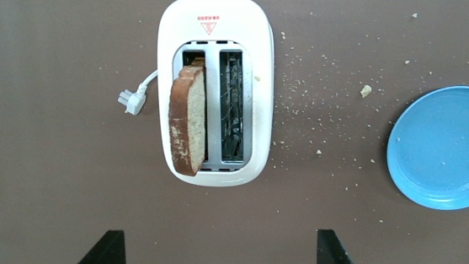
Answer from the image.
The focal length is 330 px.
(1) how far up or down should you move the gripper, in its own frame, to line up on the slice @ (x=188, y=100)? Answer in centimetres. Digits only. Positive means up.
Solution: 6.1
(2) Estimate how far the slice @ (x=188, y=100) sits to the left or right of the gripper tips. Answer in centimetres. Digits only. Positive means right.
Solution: -4.1
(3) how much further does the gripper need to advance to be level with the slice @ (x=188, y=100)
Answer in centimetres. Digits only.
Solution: 14.7
